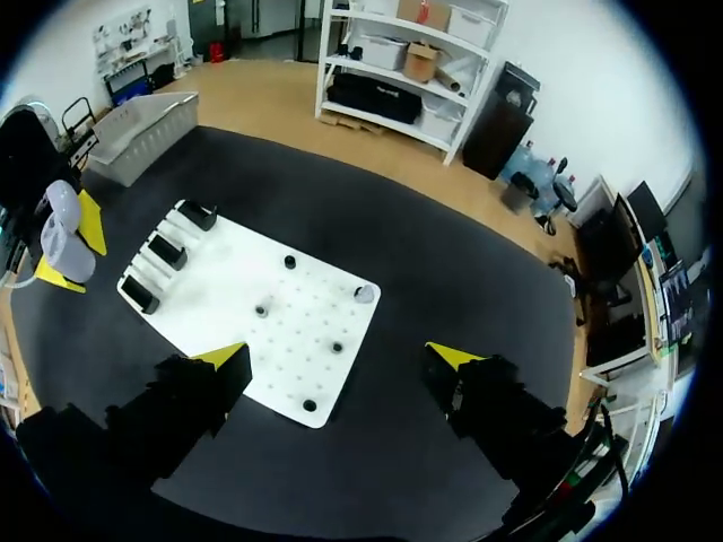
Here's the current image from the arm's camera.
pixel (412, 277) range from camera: 11 in
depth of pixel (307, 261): 10 in
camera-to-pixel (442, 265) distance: 11 in
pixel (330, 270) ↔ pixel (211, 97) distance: 111 in
